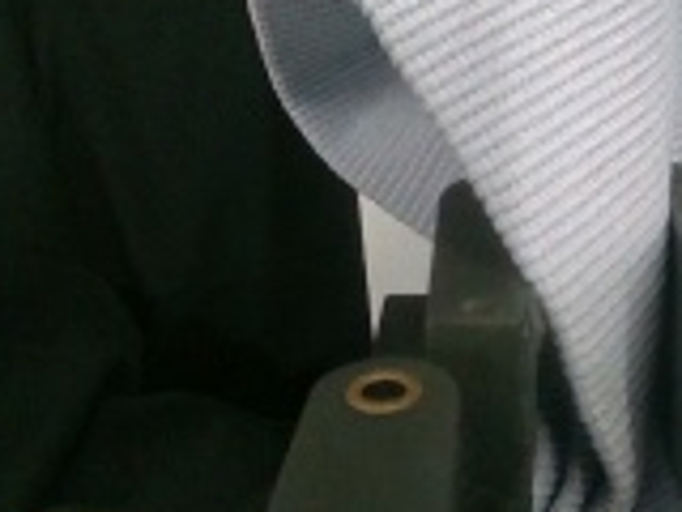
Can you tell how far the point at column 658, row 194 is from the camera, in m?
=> approx. 0.090 meters
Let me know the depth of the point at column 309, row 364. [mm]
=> approx. 286 millimeters
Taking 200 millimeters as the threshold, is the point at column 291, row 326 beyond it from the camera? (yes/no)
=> yes
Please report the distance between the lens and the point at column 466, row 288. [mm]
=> approx. 80 millimeters
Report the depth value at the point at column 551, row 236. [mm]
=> approx. 82 millimeters
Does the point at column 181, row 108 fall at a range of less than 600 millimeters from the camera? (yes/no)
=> yes
